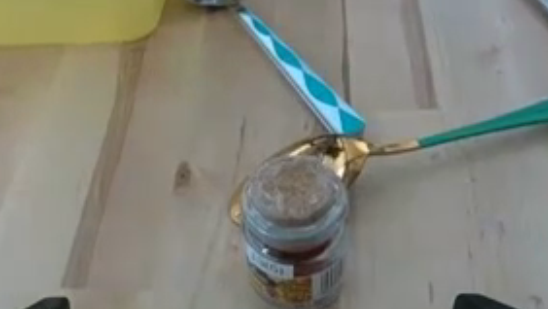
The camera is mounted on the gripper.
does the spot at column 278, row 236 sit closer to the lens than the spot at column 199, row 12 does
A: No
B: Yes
B

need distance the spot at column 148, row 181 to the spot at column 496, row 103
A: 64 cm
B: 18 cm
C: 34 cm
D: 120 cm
B

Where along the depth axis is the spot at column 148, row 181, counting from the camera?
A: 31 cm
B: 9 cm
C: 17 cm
A

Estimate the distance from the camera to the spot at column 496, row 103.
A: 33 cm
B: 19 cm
A

